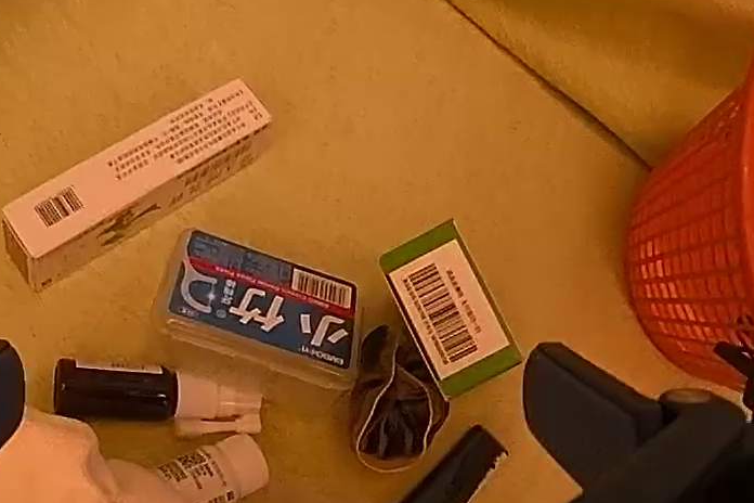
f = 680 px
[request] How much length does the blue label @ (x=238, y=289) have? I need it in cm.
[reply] 7.4 centimeters
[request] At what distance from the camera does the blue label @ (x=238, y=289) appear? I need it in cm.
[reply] 26.0 centimeters
